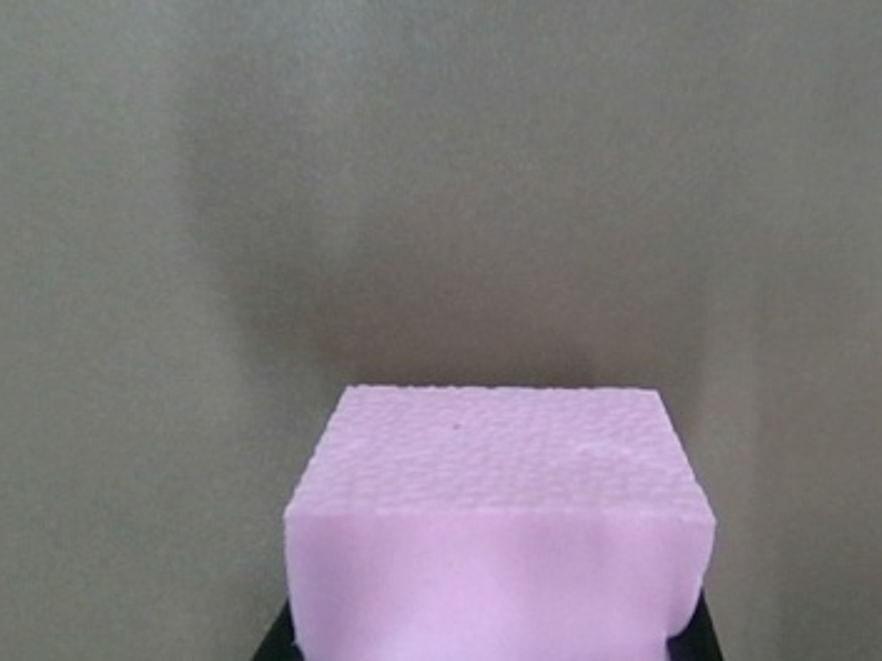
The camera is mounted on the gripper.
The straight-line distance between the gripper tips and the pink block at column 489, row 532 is 43 mm.
